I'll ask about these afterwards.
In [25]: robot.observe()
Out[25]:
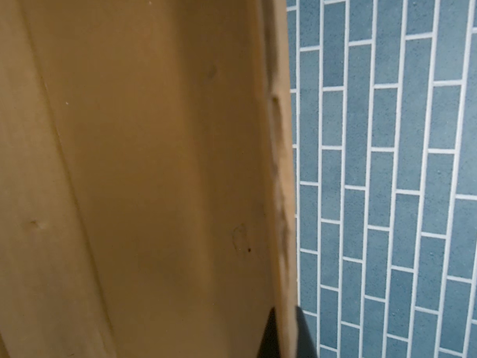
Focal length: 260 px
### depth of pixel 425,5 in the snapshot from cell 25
12.9 inches

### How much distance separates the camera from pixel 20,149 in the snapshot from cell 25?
6.8 inches

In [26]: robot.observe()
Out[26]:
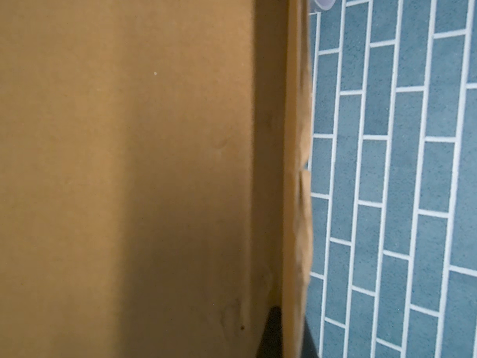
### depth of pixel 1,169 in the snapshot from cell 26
4.5 inches

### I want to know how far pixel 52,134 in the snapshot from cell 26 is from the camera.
4.4 inches

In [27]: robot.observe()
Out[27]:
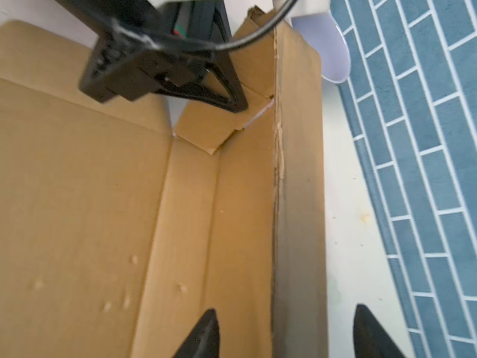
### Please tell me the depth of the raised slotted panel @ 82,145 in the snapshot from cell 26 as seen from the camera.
4.3 inches

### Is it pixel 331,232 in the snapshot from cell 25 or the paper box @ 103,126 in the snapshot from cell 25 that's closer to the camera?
the paper box @ 103,126 in the snapshot from cell 25

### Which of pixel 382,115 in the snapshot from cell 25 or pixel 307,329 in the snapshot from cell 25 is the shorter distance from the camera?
pixel 307,329 in the snapshot from cell 25

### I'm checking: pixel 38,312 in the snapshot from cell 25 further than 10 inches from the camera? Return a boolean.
false

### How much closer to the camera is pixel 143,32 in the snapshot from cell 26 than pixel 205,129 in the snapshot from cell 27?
6.2 inches

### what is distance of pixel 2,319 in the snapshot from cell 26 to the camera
4.6 inches

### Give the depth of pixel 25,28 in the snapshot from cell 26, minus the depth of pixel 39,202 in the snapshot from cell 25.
-2.7 inches

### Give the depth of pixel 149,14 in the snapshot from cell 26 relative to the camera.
4.1 inches

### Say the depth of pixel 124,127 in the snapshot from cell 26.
4.2 inches

